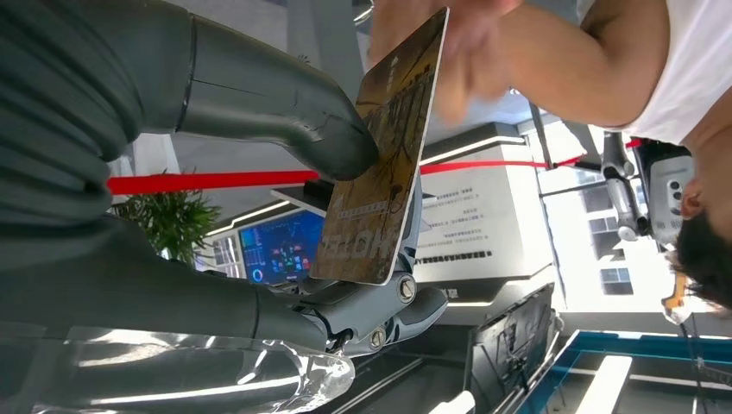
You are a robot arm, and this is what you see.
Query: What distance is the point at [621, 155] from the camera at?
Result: 154.1 centimetres
